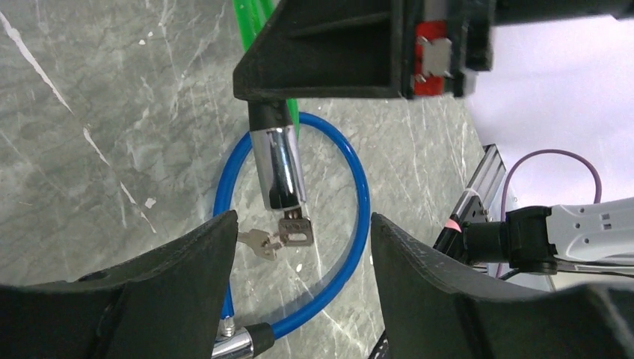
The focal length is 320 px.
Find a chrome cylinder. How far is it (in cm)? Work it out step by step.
Location: (276, 151)
Endpoints: (272, 128), (286, 210)
Span in pixels = sqrt((286 - 272)^2 + (210 - 128)^2) = 83 px
Actual span: about 3.8 cm
Depth = focal length * actual span / span in pixels = 320 * 3.8 / 83 = 14.7 cm
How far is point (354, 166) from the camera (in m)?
0.369
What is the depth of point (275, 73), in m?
0.132
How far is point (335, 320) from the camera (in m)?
0.321
